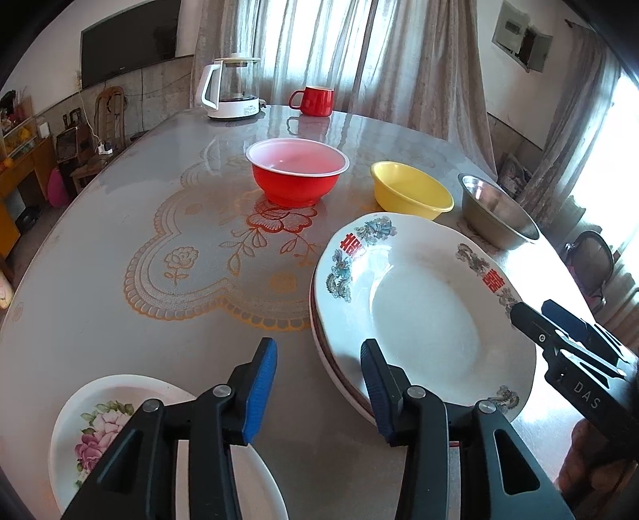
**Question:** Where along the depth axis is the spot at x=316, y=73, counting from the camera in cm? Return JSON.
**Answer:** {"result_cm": 123.5}

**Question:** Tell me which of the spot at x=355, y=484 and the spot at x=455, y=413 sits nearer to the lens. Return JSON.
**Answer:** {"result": "spot at x=455, y=413"}

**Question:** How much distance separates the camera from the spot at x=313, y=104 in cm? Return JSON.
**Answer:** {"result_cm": 53.5}

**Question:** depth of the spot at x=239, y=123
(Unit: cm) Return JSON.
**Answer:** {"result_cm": 46.1}

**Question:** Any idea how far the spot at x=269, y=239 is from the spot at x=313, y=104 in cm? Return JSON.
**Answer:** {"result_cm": 53.0}

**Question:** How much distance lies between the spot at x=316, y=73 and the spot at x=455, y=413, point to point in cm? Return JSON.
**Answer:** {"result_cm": 185.2}

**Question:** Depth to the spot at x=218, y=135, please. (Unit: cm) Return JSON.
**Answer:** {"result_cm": 39.3}

